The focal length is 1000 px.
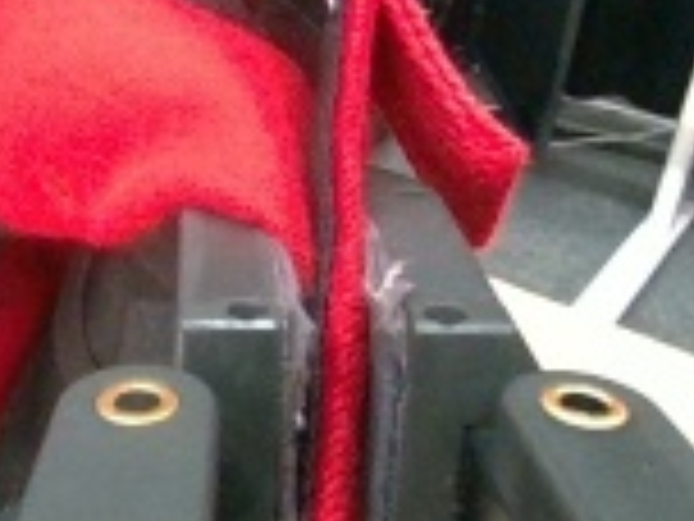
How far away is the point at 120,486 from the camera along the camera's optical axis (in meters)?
0.061

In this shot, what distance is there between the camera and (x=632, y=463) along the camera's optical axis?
68 millimetres

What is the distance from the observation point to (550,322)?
2.048 feet

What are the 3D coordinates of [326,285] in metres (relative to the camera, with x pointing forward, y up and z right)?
(0.090, -0.002, -0.002)

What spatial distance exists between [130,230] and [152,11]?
0.124 feet

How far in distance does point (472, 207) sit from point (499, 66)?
2049 mm

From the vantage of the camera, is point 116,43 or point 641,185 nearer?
point 116,43

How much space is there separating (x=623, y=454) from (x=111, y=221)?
58mm

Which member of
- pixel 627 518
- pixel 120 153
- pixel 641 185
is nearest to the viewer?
pixel 627 518

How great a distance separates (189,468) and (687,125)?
1817mm

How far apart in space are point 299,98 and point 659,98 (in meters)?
2.340

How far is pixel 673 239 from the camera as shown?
1888 millimetres

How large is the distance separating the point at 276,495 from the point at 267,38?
6.6 centimetres

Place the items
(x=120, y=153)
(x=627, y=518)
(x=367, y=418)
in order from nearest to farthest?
(x=627, y=518) → (x=367, y=418) → (x=120, y=153)

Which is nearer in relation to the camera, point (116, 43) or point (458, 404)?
point (458, 404)

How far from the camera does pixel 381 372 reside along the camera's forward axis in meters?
0.082

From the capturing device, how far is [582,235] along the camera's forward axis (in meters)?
1.922

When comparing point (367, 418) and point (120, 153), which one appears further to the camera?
point (120, 153)

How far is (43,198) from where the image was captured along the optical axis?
11.7 centimetres

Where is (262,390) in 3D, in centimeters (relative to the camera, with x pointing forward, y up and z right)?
(7.7, -1.0, -0.7)

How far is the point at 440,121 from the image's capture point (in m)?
0.108

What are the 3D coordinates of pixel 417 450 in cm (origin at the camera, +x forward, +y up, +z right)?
(8.0, -1.5, 0.5)

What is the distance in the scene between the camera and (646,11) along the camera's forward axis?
7.359ft
